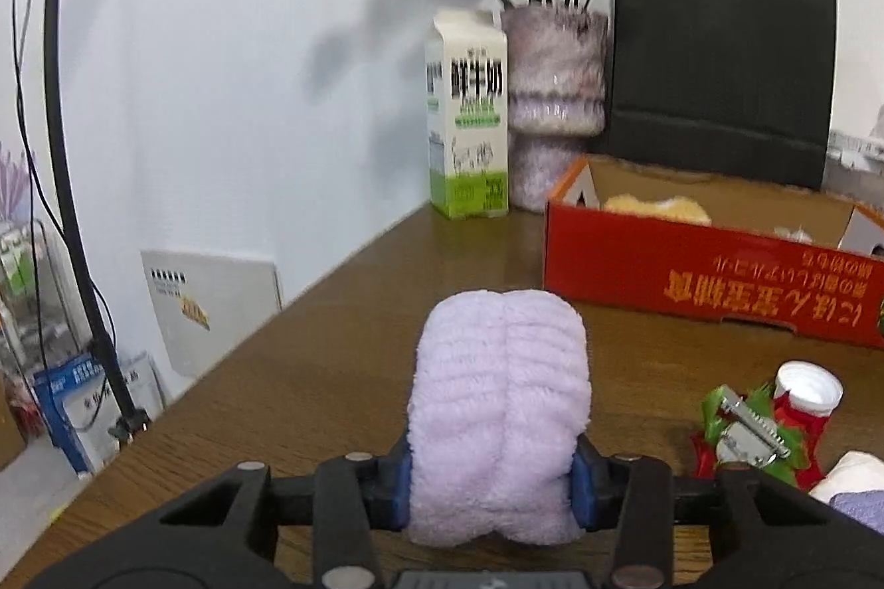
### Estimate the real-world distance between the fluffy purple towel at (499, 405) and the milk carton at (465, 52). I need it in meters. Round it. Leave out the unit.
0.45

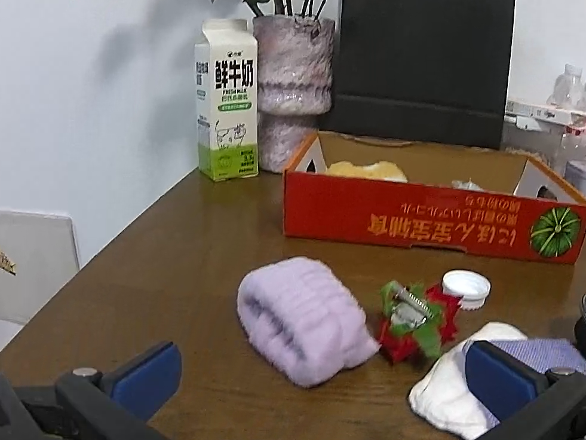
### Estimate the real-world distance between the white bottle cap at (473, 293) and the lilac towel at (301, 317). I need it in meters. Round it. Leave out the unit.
0.16

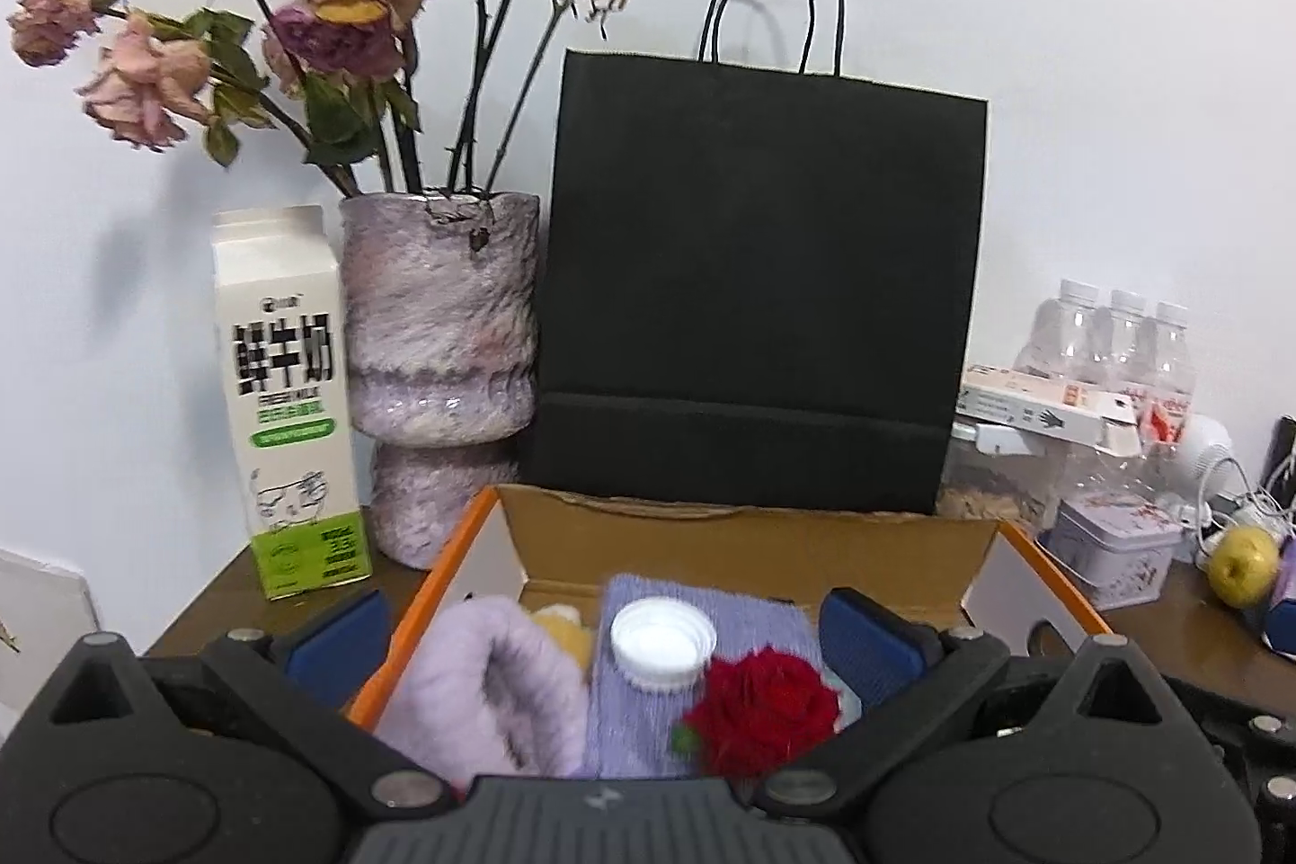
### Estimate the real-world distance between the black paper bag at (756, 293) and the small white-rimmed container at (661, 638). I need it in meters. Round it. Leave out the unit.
0.20

